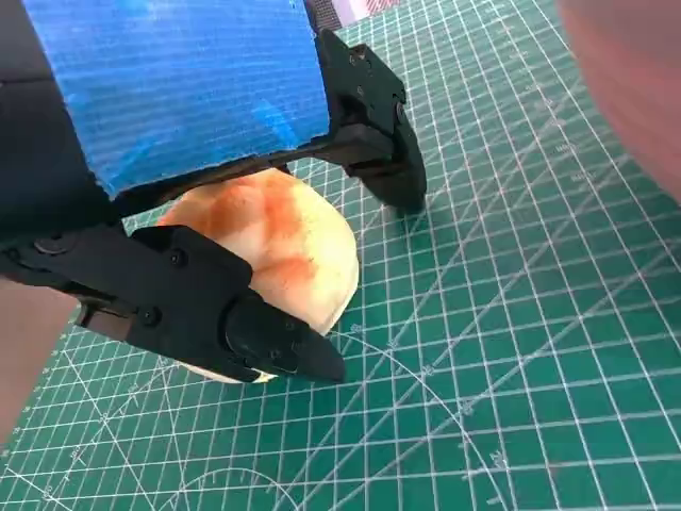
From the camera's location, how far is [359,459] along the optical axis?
0.122m

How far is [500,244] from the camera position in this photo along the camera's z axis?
0.145 metres

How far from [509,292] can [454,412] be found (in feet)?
0.138

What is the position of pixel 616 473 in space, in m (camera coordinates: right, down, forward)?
(0.065, 0.050, 0.096)

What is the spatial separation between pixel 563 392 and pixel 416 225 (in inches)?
3.13

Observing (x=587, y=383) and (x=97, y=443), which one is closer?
(x=587, y=383)

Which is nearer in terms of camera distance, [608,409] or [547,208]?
[608,409]

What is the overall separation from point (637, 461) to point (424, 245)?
90 mm

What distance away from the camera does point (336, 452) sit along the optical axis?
126mm

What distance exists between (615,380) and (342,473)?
0.258 feet

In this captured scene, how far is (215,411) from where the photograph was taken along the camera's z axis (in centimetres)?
15.3

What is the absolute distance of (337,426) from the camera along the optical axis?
13.1 centimetres

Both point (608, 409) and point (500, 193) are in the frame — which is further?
point (500, 193)

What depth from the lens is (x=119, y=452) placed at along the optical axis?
0.525ft

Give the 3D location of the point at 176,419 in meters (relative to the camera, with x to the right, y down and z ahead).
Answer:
(-0.062, 0.062, 0.158)

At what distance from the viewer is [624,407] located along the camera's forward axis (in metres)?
0.103

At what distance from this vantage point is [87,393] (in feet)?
0.615

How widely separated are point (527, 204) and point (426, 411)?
0.081m

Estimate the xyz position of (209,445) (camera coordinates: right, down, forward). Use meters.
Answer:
(-0.046, 0.066, 0.145)

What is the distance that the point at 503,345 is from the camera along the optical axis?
12.4 centimetres

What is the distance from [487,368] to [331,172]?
0.409 feet
